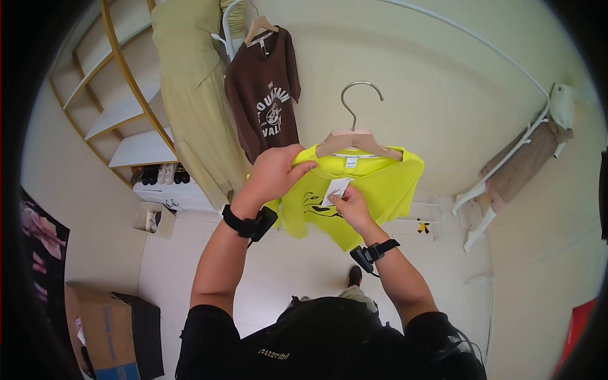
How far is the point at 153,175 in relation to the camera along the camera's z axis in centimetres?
115.1

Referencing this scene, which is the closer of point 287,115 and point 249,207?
point 249,207

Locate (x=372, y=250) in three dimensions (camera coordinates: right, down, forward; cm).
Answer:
(12.2, 12.1, 41.2)

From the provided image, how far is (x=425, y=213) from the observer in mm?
1543

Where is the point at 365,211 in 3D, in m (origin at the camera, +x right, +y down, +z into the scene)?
(0.108, 0.034, 0.430)

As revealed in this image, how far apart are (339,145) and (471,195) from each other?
1777 millimetres

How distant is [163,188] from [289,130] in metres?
1.152

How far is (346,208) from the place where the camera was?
0.427 meters

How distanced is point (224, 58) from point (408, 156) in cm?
73.1

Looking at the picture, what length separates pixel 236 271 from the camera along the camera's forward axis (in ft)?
1.051

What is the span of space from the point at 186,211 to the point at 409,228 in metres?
1.990

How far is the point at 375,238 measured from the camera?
404 millimetres

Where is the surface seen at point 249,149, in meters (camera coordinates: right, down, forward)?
(-0.221, -0.152, 0.592)

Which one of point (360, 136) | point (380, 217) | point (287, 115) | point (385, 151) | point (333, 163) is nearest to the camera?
point (360, 136)

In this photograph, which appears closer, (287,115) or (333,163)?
(333,163)

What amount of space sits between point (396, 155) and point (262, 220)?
277 millimetres

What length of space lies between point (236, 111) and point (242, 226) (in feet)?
1.196

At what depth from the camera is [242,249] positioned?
0.323m

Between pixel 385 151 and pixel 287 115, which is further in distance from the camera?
pixel 287 115

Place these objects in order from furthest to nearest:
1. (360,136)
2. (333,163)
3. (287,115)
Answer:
(287,115), (333,163), (360,136)

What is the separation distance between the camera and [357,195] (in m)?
0.437

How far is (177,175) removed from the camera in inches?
47.38

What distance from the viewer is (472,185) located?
133.4cm
